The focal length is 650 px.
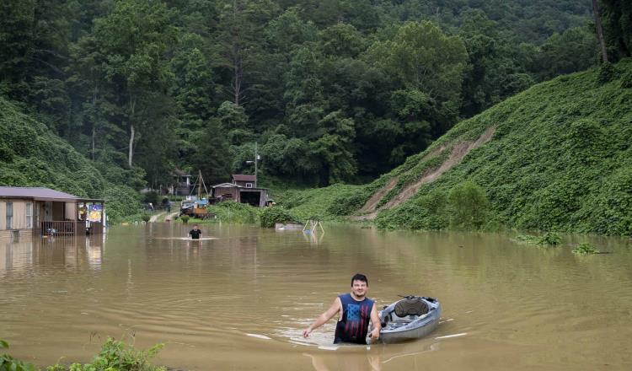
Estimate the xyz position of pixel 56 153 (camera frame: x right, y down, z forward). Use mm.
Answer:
(-22213, -2709, 55938)

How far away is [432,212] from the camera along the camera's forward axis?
46156 millimetres

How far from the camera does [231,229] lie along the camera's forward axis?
4656cm

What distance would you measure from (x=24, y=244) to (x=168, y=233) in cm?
1085

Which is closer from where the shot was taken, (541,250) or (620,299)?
(620,299)

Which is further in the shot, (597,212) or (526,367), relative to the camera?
(597,212)

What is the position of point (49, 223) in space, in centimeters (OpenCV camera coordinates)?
(-1503, 216, 3678)

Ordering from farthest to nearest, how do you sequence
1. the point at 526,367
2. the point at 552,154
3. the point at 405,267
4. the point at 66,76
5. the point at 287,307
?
1. the point at 66,76
2. the point at 552,154
3. the point at 405,267
4. the point at 287,307
5. the point at 526,367

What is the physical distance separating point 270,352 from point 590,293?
28.9ft

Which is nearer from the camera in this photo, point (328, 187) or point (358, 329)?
point (358, 329)

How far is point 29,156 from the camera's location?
166 feet

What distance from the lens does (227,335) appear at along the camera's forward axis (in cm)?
1136

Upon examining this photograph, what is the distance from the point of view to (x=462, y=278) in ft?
61.1

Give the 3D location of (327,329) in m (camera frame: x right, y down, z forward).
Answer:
(0.21, 2.68, 12.16)

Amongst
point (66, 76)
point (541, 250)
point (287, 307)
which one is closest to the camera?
point (287, 307)

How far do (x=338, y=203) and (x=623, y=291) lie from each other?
4939 cm

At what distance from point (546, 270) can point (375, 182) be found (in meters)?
44.8

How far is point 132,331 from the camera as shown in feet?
37.6

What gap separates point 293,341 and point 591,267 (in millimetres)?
12827

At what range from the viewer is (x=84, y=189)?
55.5m

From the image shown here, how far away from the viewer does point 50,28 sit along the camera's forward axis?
223 ft

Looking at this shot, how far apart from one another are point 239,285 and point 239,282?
0.68 metres

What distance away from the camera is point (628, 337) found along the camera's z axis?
10812mm
